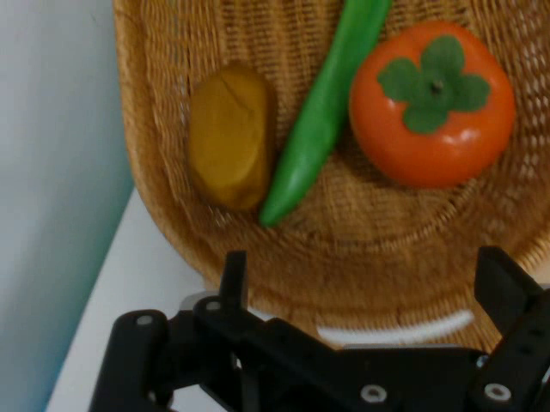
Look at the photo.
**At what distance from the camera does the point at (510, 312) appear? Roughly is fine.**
The depth is 16 cm.

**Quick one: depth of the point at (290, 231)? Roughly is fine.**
Roughly 34 cm.

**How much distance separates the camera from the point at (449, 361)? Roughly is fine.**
Roughly 11 cm.

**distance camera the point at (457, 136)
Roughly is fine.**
Close to 27 cm.

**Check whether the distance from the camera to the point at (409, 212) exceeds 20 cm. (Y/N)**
Y

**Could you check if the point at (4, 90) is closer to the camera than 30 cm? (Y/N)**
N

